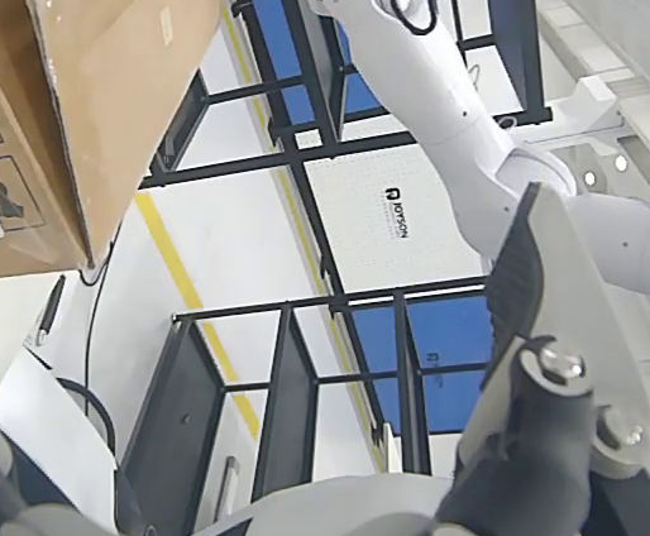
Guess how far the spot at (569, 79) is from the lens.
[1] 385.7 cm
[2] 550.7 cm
[2]
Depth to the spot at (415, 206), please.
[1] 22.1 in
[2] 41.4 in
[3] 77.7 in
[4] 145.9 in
[4]
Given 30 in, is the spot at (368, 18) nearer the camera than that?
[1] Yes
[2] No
[1]
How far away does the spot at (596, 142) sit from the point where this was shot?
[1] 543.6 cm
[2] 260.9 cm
[1]
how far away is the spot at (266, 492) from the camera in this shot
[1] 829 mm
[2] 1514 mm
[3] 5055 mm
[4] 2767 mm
[2]
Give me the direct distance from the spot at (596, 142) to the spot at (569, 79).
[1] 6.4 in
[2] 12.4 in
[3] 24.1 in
[3]
